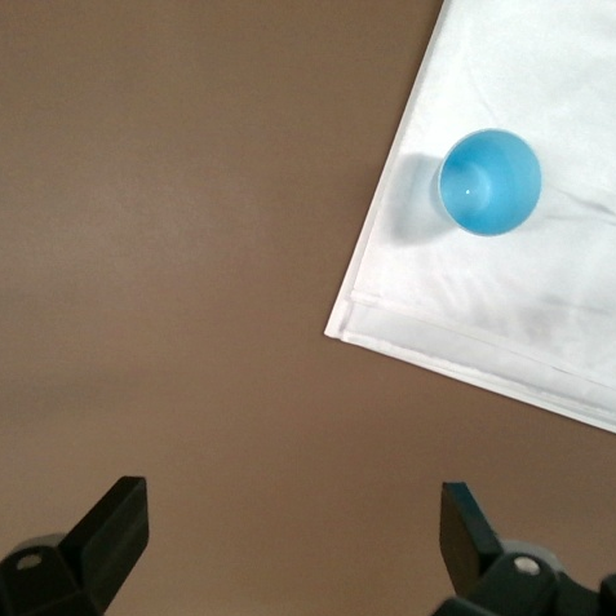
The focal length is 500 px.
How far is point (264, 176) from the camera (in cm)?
44.3
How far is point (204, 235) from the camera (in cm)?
45.1
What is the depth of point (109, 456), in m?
0.485
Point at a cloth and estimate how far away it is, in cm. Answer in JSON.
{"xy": [594, 313], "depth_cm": 46.0}
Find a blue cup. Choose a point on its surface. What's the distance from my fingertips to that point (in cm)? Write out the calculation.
Where the fingertips would meet: at (295, 504), depth ~ 16.4 cm
Blue cup: at (491, 171), depth ~ 42.9 cm
Ahead = object depth - fingertip depth = 42.9 - 16.4 = 26.5 cm
Right of the fingertips ~ 15.2 cm
Down from the fingertips ~ -18.6 cm
Straight-line distance = sqrt(ahead**2 + right**2 + down**2) = sqrt(26.5**2 + 15.2**2 + (-18.6)**2) = 35.8 cm
